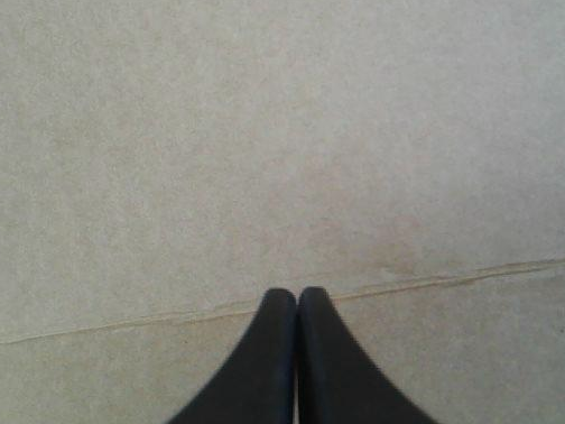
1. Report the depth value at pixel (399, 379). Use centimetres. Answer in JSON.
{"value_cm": 18.6}
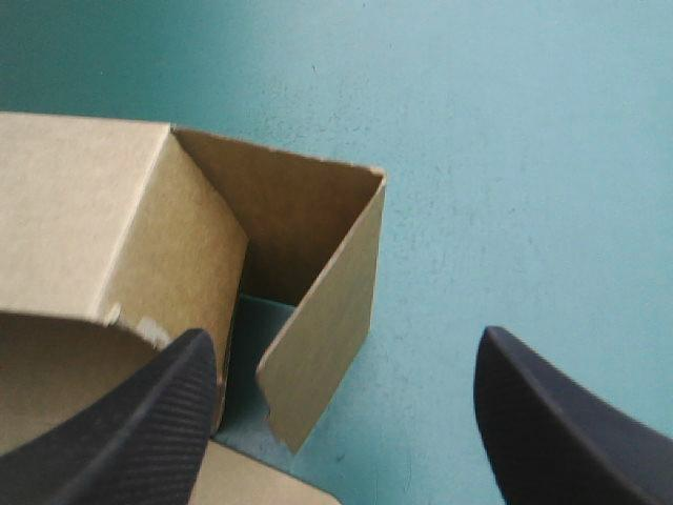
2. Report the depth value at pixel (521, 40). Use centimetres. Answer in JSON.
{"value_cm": 49.3}
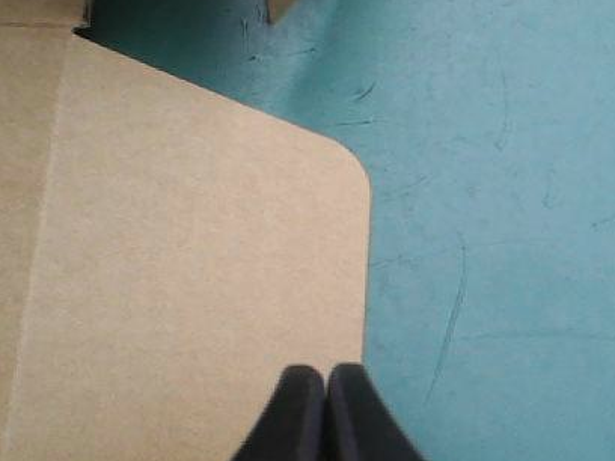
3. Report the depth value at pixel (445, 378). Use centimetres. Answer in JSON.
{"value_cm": 21.4}
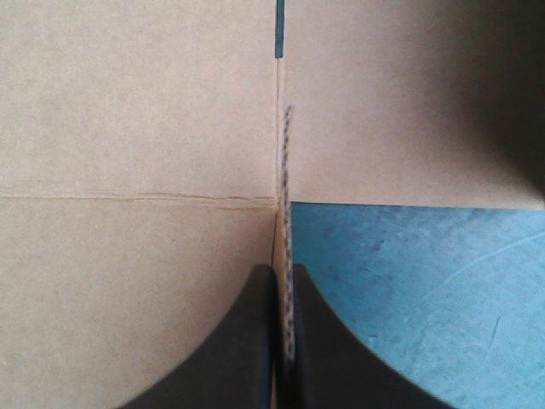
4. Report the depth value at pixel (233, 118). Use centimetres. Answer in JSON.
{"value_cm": 18.4}
